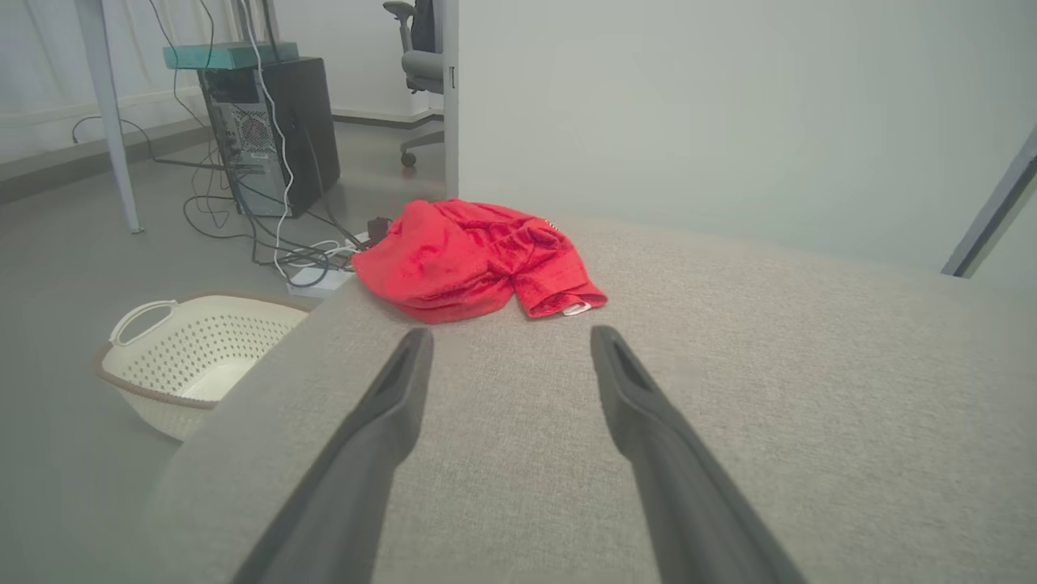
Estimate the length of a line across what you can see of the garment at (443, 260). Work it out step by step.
Real size ≈ 20.6 cm
Edge pixels: (353, 265), (578, 254)
Size in the image = sqrt((578 - 353)^2 + (265 - 254)^2) = 225 px
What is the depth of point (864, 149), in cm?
64.1
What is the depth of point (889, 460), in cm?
21.6
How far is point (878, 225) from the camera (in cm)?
69.6
